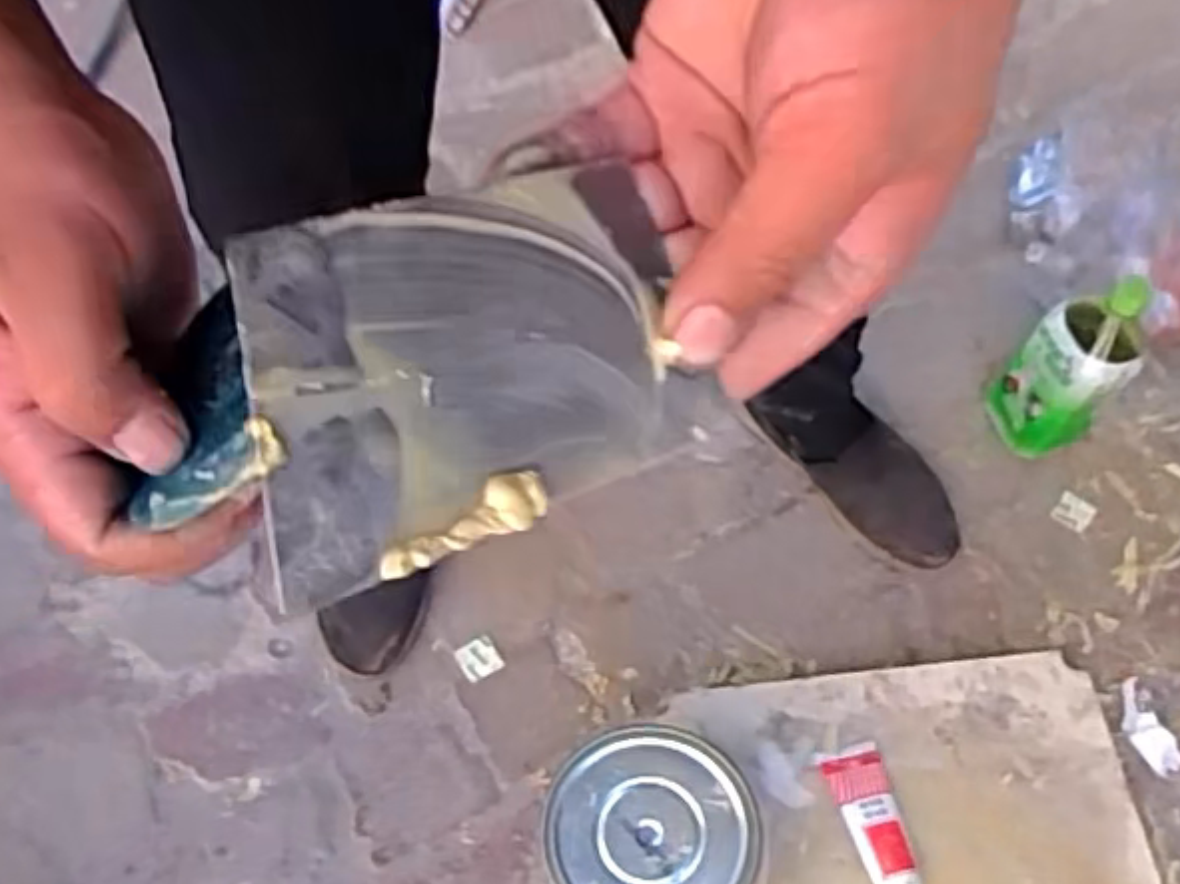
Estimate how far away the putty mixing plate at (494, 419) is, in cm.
25.1
